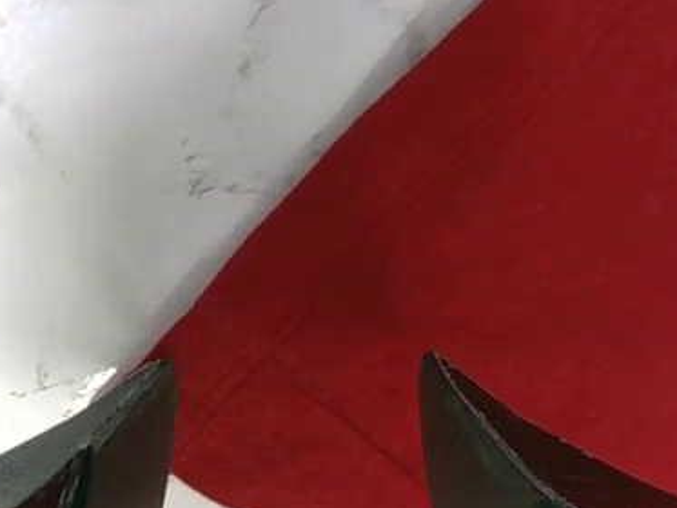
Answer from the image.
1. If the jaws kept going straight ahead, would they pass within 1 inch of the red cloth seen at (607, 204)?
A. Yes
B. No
B
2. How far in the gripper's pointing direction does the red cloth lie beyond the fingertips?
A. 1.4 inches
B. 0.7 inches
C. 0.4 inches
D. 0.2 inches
A
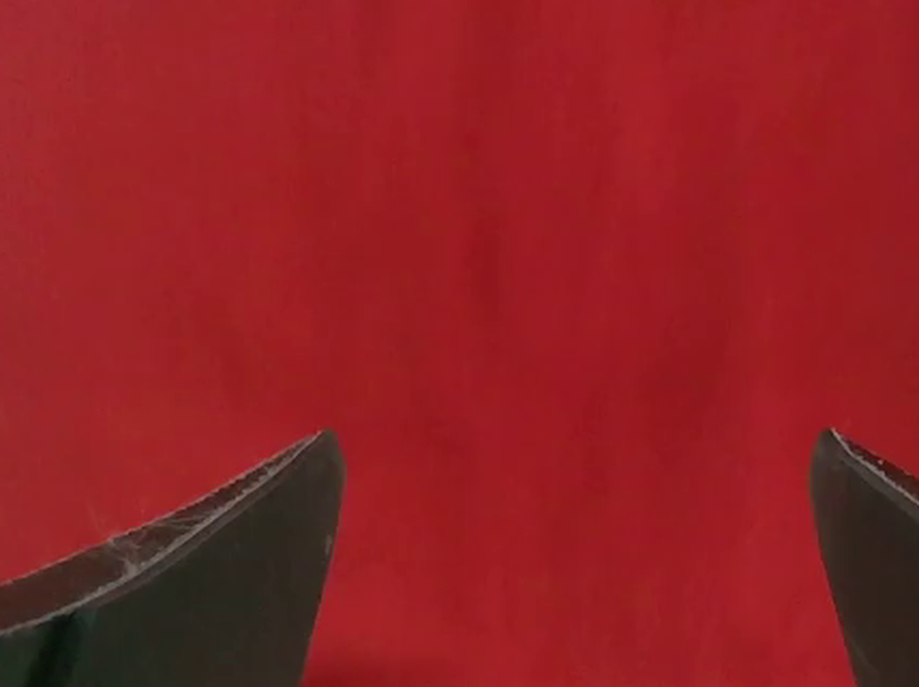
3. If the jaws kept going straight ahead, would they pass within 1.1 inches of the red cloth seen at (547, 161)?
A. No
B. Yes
A
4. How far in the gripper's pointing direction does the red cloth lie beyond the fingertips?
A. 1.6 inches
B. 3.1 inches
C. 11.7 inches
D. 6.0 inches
D
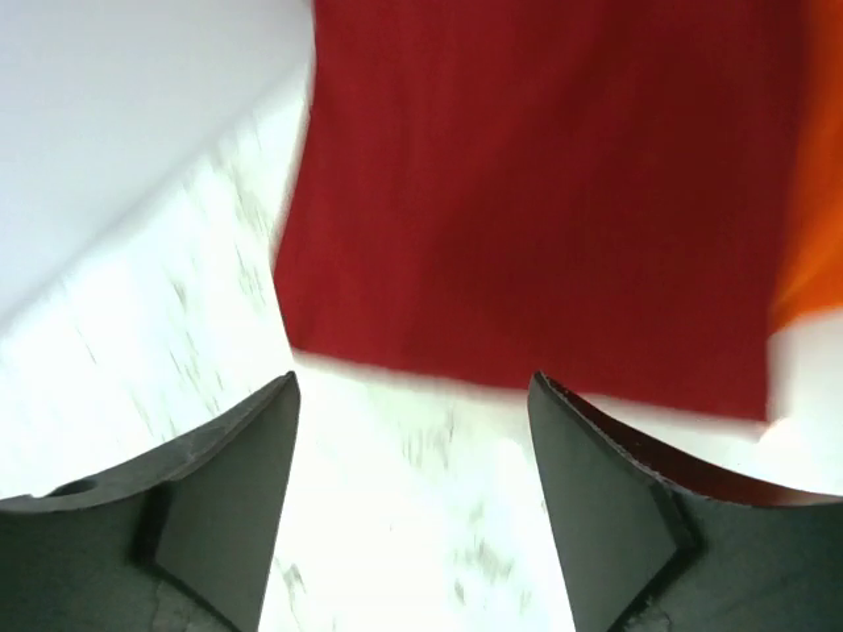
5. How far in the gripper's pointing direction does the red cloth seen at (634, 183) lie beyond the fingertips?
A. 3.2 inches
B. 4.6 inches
A
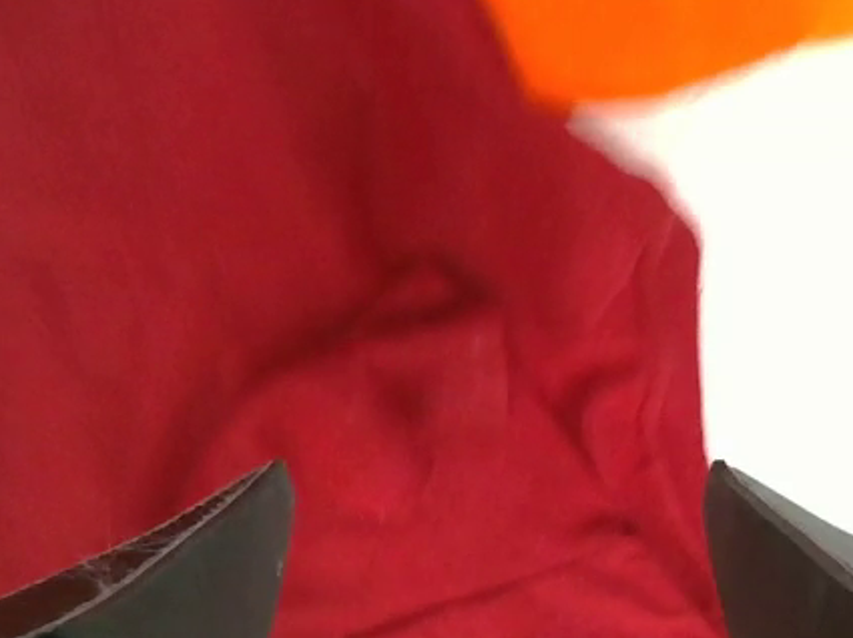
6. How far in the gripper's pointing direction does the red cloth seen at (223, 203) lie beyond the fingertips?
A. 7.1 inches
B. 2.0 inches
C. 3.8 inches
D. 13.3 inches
C
